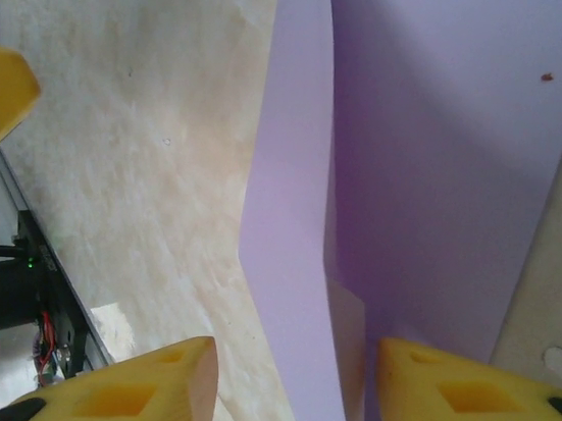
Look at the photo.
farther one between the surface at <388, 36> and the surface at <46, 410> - the surface at <388, 36>
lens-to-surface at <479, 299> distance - 0.09 meters
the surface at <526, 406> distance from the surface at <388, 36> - 0.09 meters
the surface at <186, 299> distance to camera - 0.20 meters
